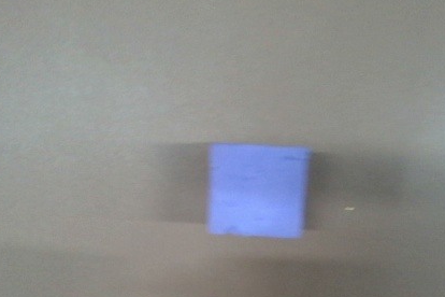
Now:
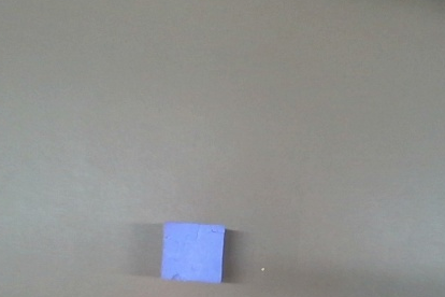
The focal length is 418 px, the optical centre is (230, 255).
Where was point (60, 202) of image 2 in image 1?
[51, 120]
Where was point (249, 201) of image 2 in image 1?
[334, 107]
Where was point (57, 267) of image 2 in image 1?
[57, 216]
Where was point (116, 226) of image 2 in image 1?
[136, 153]
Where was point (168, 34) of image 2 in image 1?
out of view
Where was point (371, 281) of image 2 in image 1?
out of view
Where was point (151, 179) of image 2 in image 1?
[183, 77]
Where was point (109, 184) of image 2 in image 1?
[120, 88]
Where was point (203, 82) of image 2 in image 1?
out of view
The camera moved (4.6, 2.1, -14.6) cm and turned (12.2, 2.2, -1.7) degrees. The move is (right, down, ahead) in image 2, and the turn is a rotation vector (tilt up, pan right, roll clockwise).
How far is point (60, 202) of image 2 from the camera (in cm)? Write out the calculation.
Match in image 1: (51, 120)
Lens distortion: small
Corrected for the turn = (51, 120) rotated by (-12.2, -2.2, 1.7) degrees = (43, 207)
Disparity in x = 43 − 60 = -17 px
Pixels from centre = 43 − 230 = -187 px
Depth = (focal length × move right − pixels from centre × move ahead) ÷ disparity = (418 × 4.6 − (-187) × (-14.6)) ÷ (-17) = (1922.8 − 2730.2) ÷ (-17) = -807.4 ÷ (-17) = 47.5 cm
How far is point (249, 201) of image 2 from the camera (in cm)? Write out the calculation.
Match in image 1: (334, 107)
Lens distortion: small
Corrected for the turn = (334, 107) rotated by (-12.2, -2.2, 1.7) degrees = (315, 205)
Disparity in x = 315 − 249 = 66 px
Pixels from centre = 315 − 230 = 85 px
Depth = (focal length × move right − pixels from centre × move ahead) ÷ disparity = (418 × 4.6 − 85 × (-14.6)) ÷ 66 = (1922.8 − (-1241)) ÷ 66 = 3163.8 ÷ 66 = 47.9 cm
